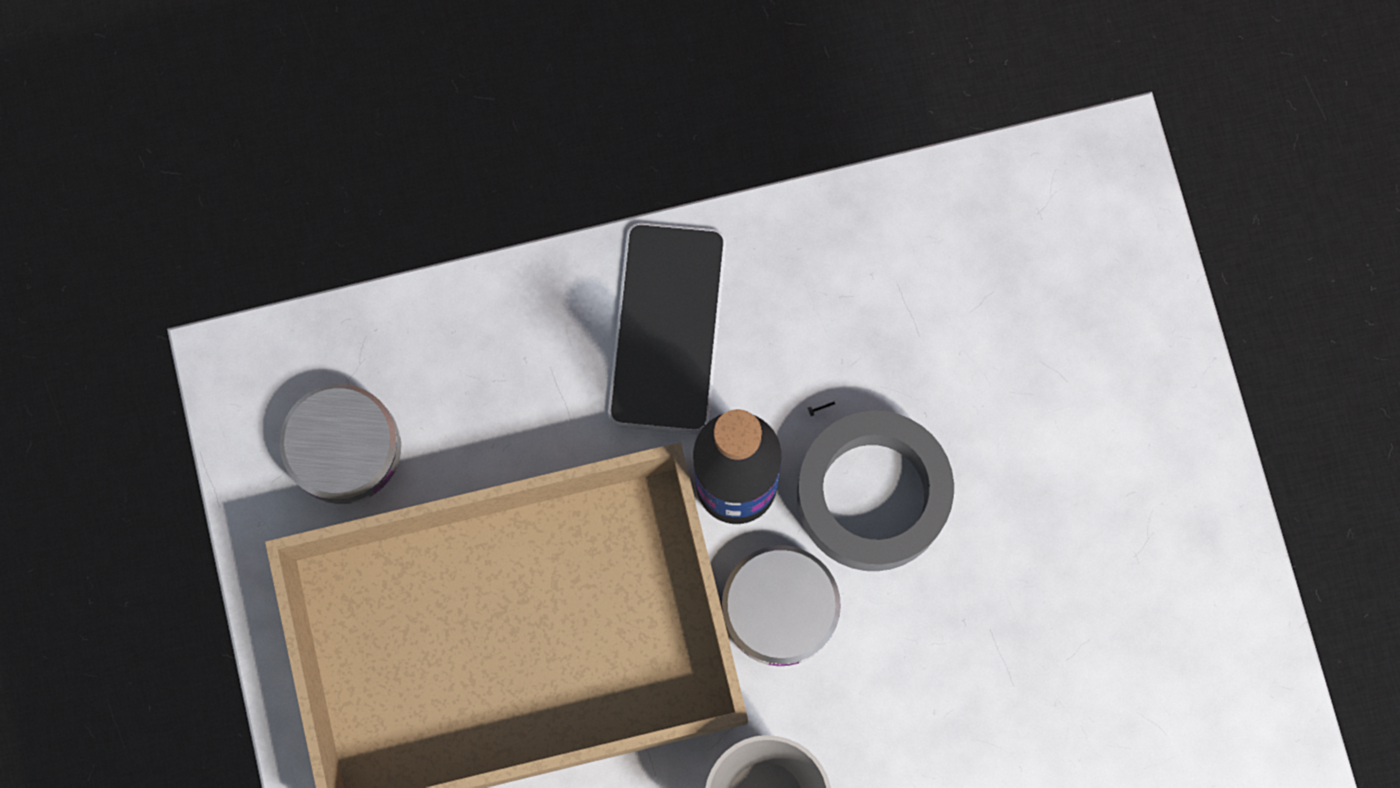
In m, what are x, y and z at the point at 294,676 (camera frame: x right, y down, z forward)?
(-0.282, 0.196, 1.582)

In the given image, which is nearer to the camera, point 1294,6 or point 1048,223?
point 1048,223

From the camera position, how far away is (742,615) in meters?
1.62

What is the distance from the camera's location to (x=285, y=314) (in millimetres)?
1706

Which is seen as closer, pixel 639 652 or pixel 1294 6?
pixel 639 652

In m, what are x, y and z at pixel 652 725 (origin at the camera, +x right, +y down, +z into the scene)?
(-0.034, 0.239, 1.644)

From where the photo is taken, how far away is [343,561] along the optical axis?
1668 mm

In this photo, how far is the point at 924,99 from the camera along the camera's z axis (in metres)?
2.55

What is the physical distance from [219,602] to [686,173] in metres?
0.69

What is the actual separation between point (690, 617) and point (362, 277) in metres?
0.98

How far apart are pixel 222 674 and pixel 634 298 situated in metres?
0.95

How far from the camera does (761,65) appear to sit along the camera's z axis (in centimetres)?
255.9

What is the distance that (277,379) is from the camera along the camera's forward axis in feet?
5.57

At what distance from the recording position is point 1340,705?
7.947ft

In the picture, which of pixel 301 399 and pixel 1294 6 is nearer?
pixel 301 399

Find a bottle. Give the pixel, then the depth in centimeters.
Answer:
[737, 466], 149.1 centimeters

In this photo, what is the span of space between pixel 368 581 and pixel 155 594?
2.853ft

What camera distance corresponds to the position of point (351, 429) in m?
1.65
